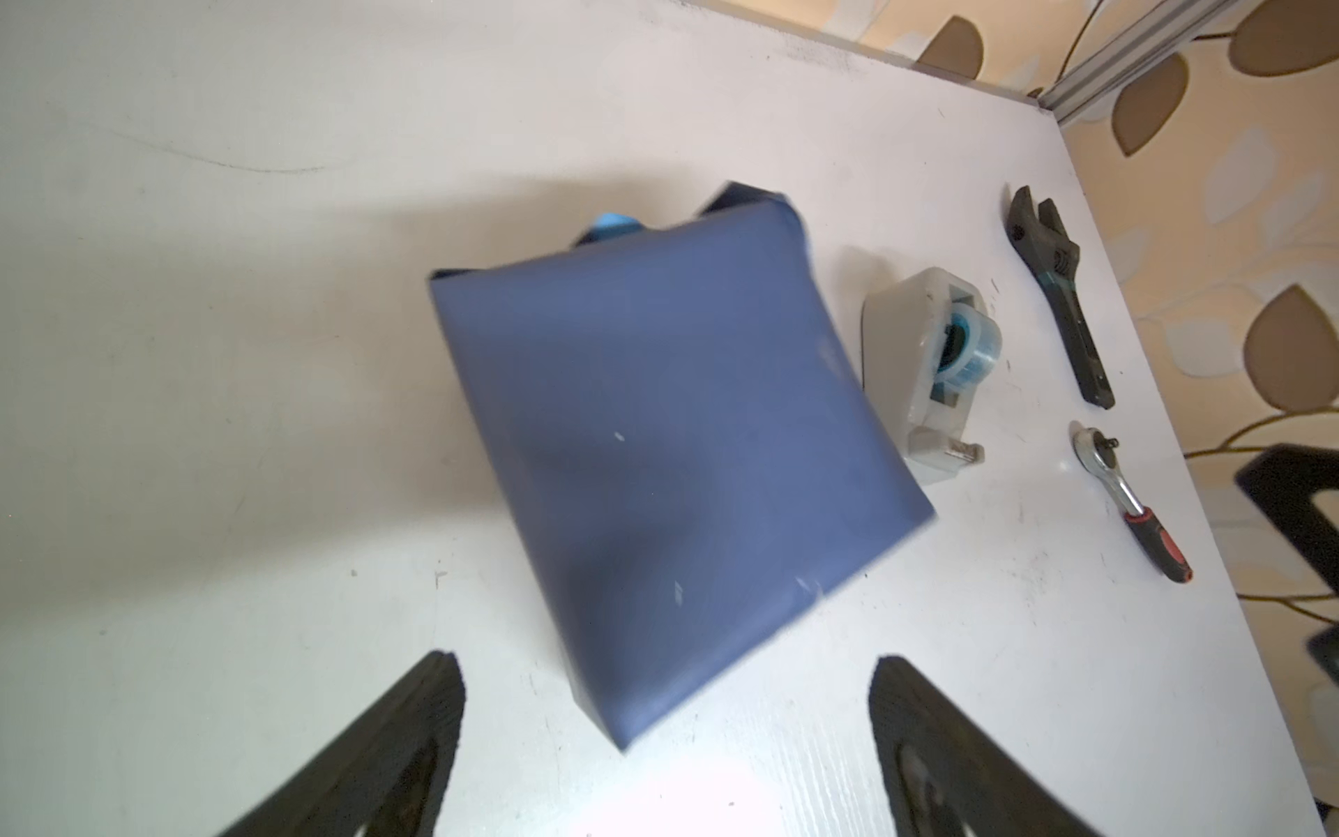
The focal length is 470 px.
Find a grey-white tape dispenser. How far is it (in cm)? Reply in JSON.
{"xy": [919, 363], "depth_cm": 27.0}
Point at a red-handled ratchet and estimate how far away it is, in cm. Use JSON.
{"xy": [1130, 508], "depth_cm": 38.5}
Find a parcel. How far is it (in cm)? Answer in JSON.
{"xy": [653, 450], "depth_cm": 14.4}
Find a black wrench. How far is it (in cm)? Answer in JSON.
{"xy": [1057, 291], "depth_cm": 41.7}
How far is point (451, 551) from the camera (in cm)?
18.7
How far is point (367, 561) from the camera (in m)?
0.175
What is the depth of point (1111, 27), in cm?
48.3
